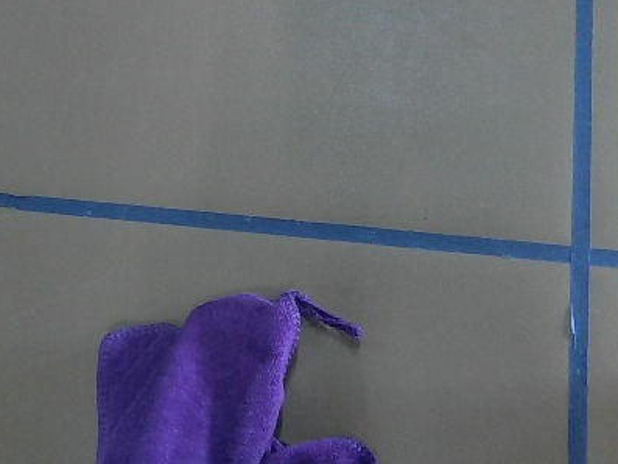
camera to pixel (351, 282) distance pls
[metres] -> 0.414 metres
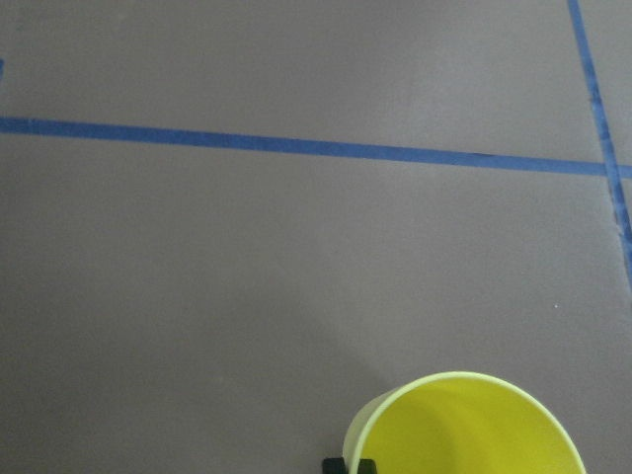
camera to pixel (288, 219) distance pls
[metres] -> 0.260 metres
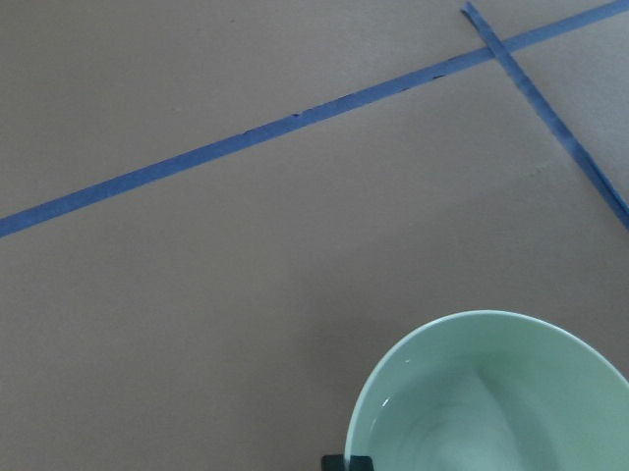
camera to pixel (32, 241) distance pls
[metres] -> 0.221 metres
